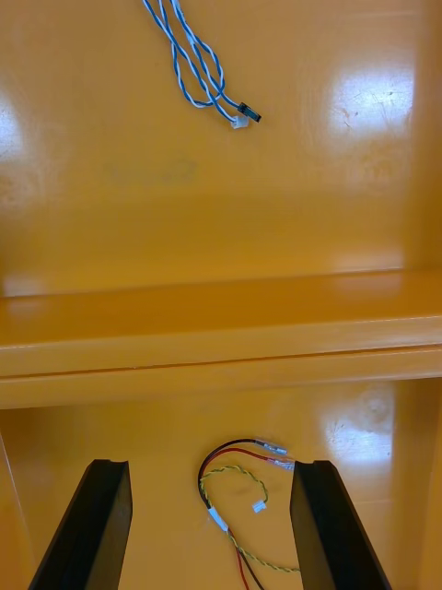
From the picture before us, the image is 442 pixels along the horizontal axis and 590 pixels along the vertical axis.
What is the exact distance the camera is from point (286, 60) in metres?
0.186

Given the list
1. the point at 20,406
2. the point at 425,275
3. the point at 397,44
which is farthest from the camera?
the point at 425,275

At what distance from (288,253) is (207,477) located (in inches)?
6.64

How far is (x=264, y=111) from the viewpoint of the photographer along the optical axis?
7.57 inches

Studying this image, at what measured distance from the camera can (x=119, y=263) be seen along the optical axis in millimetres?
213

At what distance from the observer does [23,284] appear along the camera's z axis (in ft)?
0.707

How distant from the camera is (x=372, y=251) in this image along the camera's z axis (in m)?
0.217

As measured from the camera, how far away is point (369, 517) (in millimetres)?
276

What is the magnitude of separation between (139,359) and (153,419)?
0.323ft

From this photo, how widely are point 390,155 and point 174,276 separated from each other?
5.51 inches

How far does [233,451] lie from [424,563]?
191mm

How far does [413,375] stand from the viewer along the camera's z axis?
16.8 cm

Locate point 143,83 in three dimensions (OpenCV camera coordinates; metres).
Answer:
(-0.036, -0.109, 0.187)

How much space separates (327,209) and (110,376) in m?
0.148

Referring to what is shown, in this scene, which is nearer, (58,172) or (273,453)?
(58,172)

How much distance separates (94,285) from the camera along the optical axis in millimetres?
217

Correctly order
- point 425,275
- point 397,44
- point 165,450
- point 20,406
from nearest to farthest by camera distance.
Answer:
point 20,406 → point 397,44 → point 425,275 → point 165,450

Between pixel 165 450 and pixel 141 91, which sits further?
pixel 165 450

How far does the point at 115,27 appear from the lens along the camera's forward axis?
179 millimetres

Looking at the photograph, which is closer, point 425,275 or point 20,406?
point 20,406

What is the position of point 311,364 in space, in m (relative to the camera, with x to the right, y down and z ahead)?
(0.045, 0.032, 0.166)

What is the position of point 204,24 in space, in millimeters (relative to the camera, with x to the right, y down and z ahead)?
(-4, -135, 180)

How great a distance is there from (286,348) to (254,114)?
11.9cm
